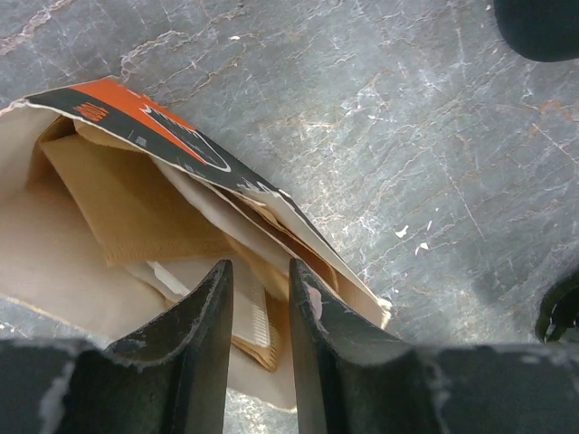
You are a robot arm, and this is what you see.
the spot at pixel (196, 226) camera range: 16.2 cm
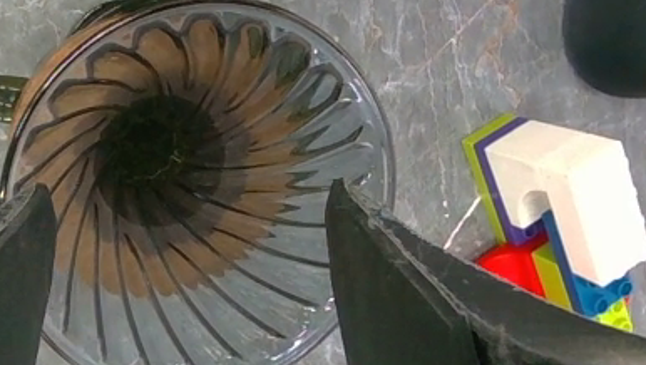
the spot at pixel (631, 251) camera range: 37.2 cm
